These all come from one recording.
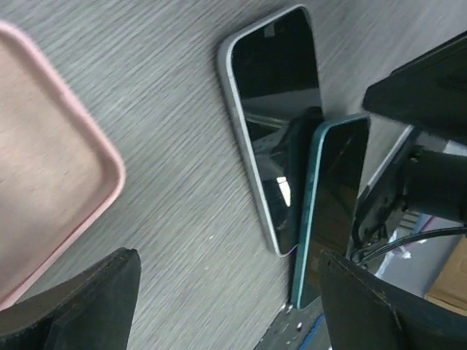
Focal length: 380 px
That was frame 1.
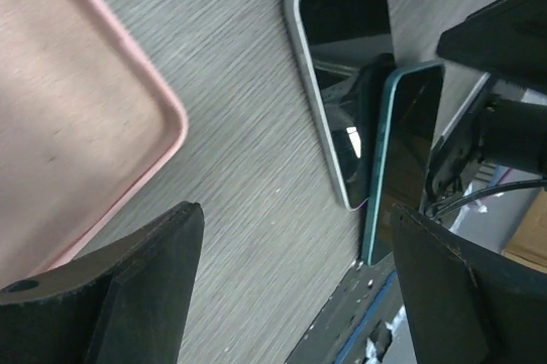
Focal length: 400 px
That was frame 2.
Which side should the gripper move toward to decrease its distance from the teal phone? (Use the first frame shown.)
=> Right
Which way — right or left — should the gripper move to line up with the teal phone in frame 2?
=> Right
